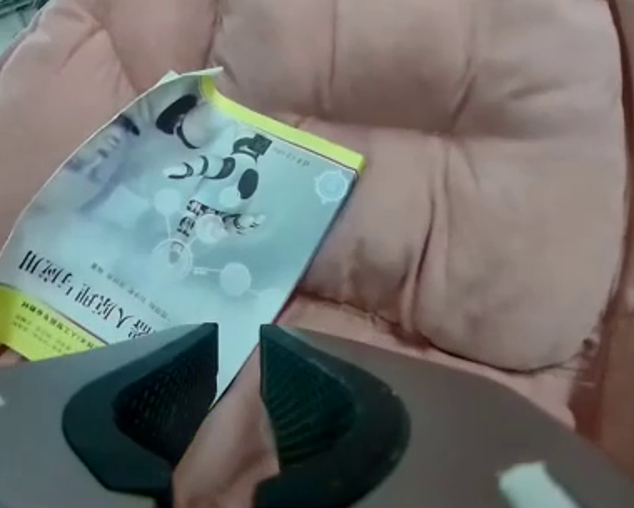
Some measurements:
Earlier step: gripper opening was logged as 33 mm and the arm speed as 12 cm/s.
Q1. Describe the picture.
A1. A gripper with dark-tipped jaws is held in front of a book with a blue and yellow-green cover, which lies on pink padded fabric.

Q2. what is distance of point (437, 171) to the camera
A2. Roughly 174 mm.

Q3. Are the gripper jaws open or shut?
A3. The gripper jaws are slightly open, with a gap between them.

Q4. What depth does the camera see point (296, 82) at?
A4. It's 190 mm away.

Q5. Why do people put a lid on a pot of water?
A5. A lid keeps the heat in, so the water boils faster.

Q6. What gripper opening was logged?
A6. The gripper opening was logged as 33 mm.

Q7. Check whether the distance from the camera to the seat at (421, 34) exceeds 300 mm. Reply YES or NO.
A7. NO

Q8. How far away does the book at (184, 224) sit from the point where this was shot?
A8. The camera is 164 mm from the book at (184, 224).

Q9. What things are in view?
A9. A book, a pink padded cushion and the two jaws of a gripper are in view.

